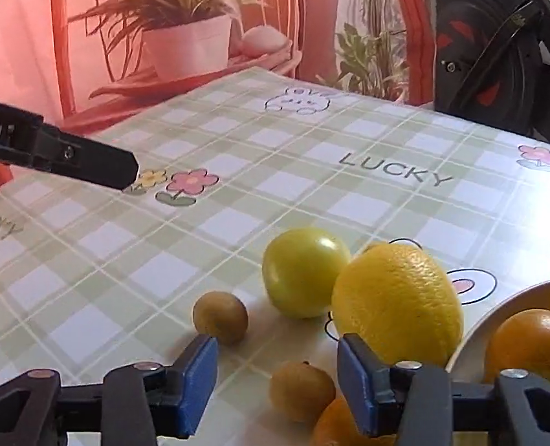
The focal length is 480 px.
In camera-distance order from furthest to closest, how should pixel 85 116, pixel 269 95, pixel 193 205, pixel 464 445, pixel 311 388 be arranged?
pixel 85 116 → pixel 269 95 → pixel 193 205 → pixel 311 388 → pixel 464 445

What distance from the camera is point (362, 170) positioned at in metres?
0.374

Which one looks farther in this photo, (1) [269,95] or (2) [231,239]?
(1) [269,95]

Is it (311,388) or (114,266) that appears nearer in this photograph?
(311,388)

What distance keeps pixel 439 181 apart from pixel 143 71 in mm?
495

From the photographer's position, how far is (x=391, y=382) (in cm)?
9.8

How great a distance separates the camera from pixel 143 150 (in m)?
0.445

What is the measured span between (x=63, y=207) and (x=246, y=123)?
19.6cm

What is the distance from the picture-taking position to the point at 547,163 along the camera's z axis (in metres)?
0.364

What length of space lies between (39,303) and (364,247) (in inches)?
8.20

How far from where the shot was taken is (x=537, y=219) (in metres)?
0.301

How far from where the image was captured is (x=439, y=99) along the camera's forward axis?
1.290 meters

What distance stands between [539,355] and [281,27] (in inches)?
27.76

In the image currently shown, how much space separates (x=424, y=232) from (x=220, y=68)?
515mm

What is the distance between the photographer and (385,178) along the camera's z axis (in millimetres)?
363

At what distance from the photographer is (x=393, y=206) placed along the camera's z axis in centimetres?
33.0

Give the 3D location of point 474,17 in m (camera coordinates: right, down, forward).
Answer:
(0.509, -0.524, 1.080)

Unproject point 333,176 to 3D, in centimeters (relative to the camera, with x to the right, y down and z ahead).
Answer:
(4.5, -3.6, 37.1)

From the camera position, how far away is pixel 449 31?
1.179 m

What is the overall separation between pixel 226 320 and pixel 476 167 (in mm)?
247

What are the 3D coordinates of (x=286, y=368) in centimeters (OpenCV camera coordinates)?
(0.5, 6.2, 19.9)

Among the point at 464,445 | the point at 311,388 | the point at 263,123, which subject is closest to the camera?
the point at 464,445

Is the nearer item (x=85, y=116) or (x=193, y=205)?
(x=193, y=205)
